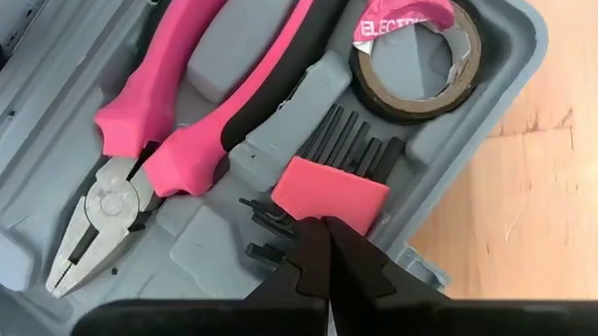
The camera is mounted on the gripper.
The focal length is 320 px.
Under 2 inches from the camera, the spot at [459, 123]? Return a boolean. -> false
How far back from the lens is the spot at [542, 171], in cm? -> 9.1 centimeters
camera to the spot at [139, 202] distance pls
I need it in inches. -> 3.9 inches
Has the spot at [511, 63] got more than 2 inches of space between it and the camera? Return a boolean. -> true
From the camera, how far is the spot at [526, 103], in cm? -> 9.0 centimeters
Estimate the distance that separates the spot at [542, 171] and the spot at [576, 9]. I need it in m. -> 0.045 meters
